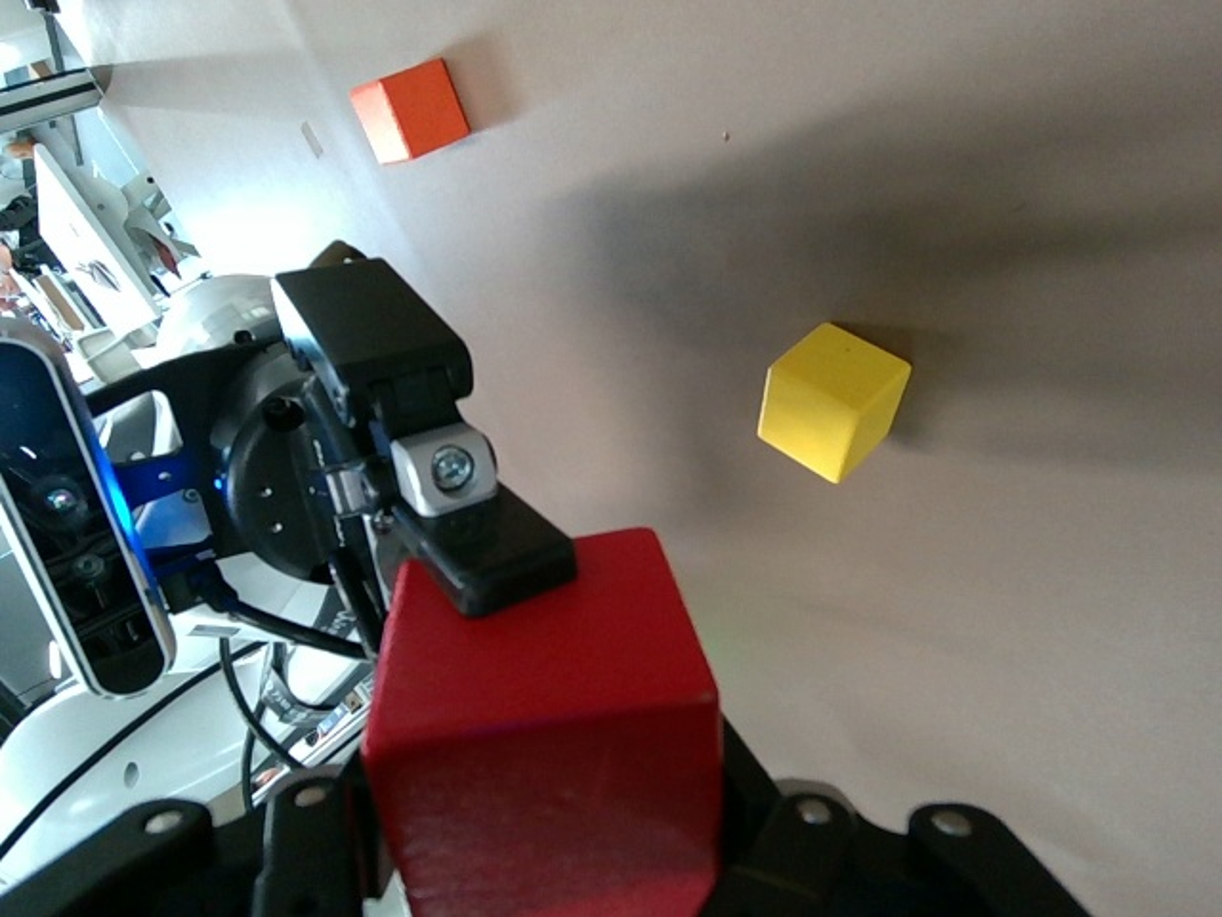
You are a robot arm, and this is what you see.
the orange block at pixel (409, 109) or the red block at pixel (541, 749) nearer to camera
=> red block
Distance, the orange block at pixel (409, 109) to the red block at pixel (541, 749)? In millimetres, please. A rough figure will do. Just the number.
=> 467
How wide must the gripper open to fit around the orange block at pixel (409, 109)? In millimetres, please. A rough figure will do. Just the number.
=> 67
